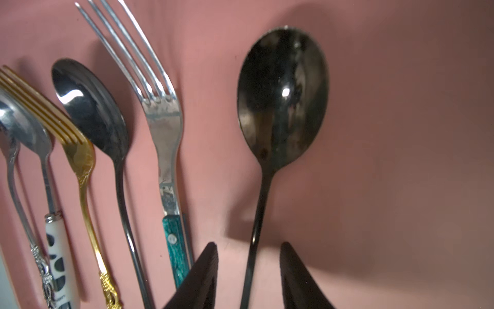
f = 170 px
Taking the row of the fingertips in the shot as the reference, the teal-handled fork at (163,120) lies above it.
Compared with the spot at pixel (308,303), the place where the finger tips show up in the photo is higher.
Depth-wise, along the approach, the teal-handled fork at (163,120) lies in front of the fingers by 37 millimeters.
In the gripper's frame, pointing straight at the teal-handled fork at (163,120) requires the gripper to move up.
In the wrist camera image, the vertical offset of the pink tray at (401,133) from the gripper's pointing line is 61 millimeters up.
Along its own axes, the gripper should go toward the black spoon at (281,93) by 14 millimeters to the right and 76 millimeters up.
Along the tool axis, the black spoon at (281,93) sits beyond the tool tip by 13 millimeters.
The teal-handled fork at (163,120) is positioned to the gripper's left.
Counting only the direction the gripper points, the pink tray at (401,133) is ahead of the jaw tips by 9 millimeters.
